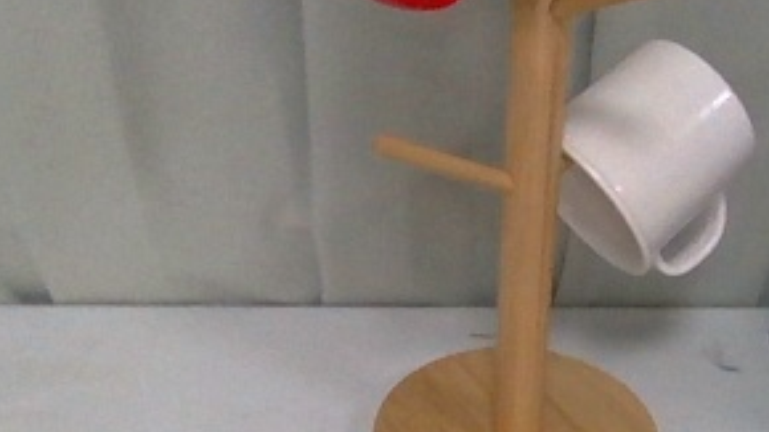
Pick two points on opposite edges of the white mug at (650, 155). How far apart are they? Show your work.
Actual span ≈ 9.0 cm
Edge pixels: (612, 264), (687, 51)
Span in the image = √((687 - 612)² + (264 - 51)²) = 226 px
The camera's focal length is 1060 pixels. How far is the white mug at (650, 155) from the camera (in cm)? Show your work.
Depth = focal length × actual span / span in the image = 1060 × 9.0 / 226 = 42.2 cm
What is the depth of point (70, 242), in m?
0.528
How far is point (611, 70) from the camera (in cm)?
45.6
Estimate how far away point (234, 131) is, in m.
0.482
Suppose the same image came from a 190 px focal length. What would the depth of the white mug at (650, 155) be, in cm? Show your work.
Depth = focal length × actual span / span in the image = 190 × 9.0 / 226 = 7.6 cm
